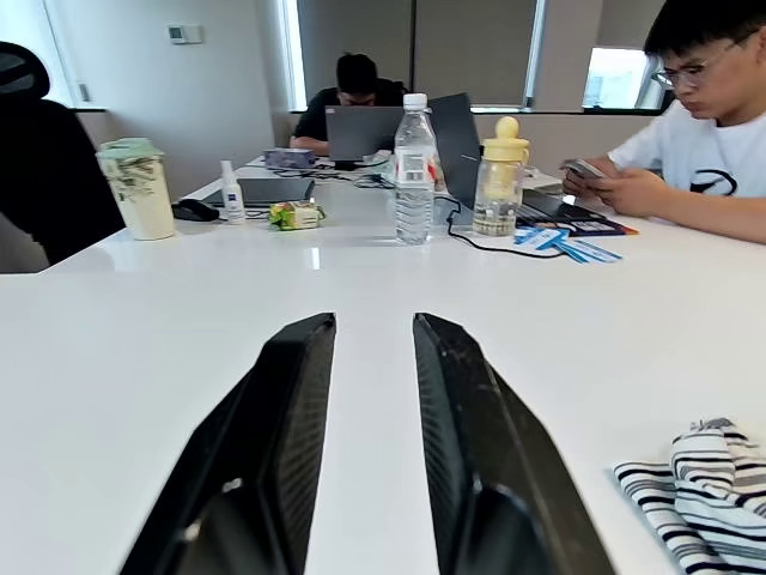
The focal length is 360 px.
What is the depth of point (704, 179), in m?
0.78
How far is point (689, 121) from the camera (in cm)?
79.7
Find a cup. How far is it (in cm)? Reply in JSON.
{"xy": [140, 188], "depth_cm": 58.9}
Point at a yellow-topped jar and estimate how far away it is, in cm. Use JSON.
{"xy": [499, 181], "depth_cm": 64.2}
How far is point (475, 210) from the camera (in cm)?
68.4
